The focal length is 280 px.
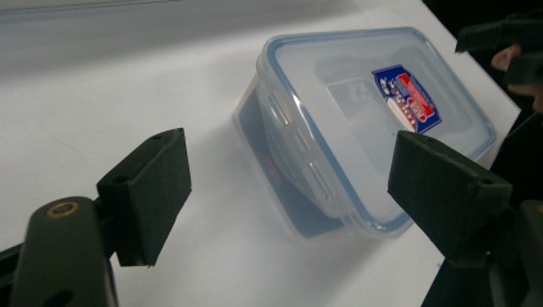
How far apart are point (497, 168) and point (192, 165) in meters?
0.356

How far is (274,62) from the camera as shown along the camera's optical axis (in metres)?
0.144

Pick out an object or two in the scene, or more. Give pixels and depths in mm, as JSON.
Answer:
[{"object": "blue-rimmed lid", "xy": [378, 109], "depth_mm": 168}]

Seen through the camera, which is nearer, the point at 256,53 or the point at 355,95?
the point at 355,95

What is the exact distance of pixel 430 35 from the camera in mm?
449

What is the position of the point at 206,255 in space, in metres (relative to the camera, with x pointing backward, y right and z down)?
(-0.155, -0.036, 0.057)

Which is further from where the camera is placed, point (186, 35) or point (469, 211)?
point (186, 35)

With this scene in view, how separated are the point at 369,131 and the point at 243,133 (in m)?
0.088

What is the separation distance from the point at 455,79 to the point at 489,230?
0.710ft

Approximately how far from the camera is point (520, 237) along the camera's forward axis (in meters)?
0.061

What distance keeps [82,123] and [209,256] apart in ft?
0.340

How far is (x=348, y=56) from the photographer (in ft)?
0.584

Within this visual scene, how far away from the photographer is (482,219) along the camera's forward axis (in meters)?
0.072

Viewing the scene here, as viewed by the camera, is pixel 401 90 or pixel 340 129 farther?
pixel 401 90

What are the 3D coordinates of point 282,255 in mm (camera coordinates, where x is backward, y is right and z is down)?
(-175, 7, 64)

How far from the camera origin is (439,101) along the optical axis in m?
0.209

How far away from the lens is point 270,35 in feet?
0.872

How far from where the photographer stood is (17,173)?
13.2 cm
